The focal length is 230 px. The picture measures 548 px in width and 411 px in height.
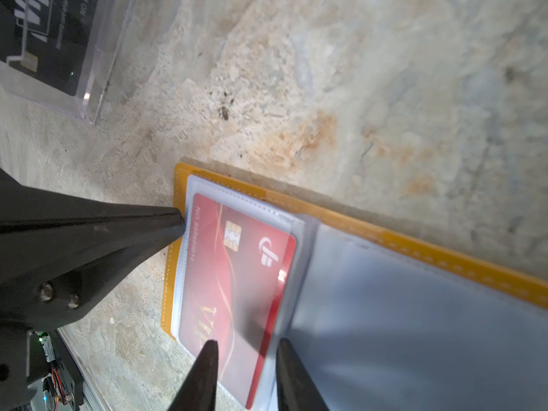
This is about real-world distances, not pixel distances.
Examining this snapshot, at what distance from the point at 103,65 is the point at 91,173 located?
0.083 metres

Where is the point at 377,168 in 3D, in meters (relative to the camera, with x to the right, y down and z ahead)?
(0.032, -0.010, 0.078)

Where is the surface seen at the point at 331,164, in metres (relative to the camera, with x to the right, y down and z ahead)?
(0.019, -0.013, 0.085)

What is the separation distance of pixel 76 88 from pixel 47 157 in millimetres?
141

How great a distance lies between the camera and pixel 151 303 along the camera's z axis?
156 millimetres

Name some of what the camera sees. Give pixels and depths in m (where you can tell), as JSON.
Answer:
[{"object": "chip", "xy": [232, 285], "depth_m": 0.100}, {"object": "clear plastic box", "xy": [94, 88]}]

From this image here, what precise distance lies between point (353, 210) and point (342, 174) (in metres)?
0.012

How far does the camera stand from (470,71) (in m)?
0.067

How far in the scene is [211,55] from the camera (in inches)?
4.15

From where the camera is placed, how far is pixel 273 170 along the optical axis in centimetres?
9.6

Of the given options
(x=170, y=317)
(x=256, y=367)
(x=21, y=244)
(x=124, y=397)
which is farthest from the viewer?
(x=124, y=397)

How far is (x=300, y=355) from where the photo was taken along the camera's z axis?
91 millimetres

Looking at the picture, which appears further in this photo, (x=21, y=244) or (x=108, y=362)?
(x=108, y=362)

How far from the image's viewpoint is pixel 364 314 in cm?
7.9

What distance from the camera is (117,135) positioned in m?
0.153

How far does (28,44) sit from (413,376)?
25.3cm

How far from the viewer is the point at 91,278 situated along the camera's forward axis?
0.106 meters

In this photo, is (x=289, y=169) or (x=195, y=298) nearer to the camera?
(x=289, y=169)
